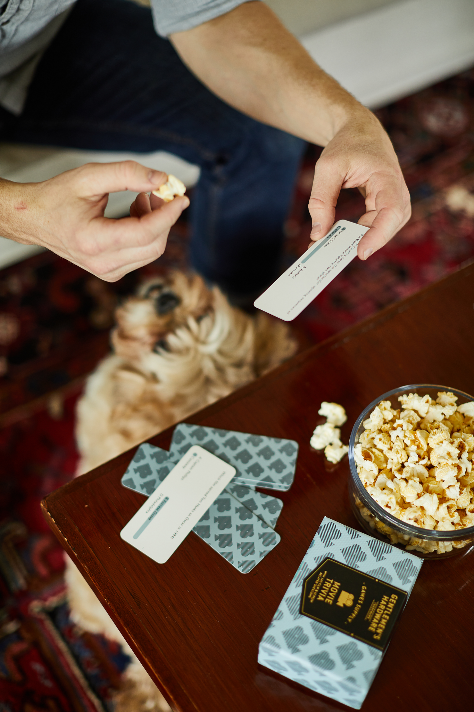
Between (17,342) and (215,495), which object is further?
(17,342)

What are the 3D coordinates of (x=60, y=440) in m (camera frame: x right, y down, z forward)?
(-0.42, 0.20, 1.25)

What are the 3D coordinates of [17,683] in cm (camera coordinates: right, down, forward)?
(-41, 60, 98)

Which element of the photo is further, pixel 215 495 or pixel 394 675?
pixel 215 495

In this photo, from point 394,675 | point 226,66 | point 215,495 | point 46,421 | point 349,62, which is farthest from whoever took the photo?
point 349,62

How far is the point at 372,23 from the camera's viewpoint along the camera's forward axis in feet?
5.08

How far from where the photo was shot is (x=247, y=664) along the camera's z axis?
0.57 meters

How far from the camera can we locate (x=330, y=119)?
82 cm

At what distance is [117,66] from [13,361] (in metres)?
0.75

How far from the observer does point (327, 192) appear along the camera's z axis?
2.27 ft

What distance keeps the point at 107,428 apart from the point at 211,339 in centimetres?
27

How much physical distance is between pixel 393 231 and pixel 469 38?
60.5 inches

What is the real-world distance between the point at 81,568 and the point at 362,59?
1596mm

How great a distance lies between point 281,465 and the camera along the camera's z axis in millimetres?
696

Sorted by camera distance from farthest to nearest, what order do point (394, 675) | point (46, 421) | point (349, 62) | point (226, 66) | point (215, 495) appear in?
point (349, 62)
point (46, 421)
point (226, 66)
point (215, 495)
point (394, 675)

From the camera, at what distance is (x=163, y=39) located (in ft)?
3.77

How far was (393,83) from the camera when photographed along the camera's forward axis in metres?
1.71

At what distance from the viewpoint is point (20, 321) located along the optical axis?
56.1 inches

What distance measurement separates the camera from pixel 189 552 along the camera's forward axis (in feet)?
2.08

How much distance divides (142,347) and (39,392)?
454mm

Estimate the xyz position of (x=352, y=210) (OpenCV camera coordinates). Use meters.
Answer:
(0.34, -0.42, 1.55)

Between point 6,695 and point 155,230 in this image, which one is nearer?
point 155,230

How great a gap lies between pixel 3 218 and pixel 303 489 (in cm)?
56
